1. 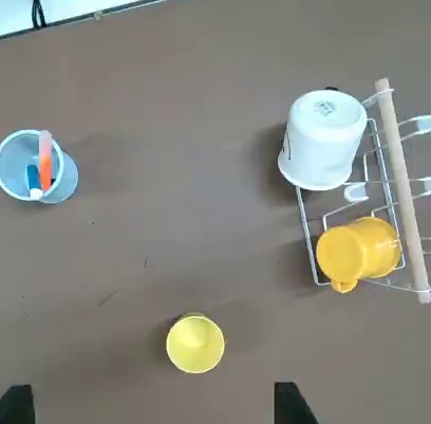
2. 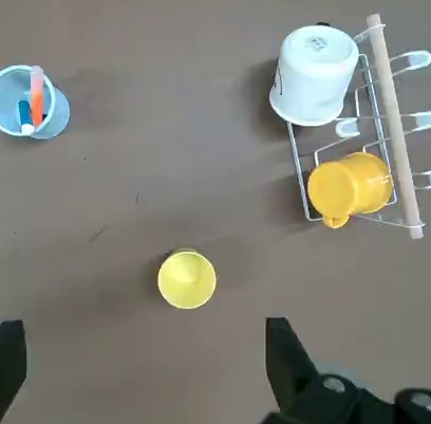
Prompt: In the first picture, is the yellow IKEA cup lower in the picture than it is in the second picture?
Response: Yes

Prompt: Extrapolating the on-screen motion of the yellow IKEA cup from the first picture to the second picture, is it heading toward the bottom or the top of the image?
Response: The top

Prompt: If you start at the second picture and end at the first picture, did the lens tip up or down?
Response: Up

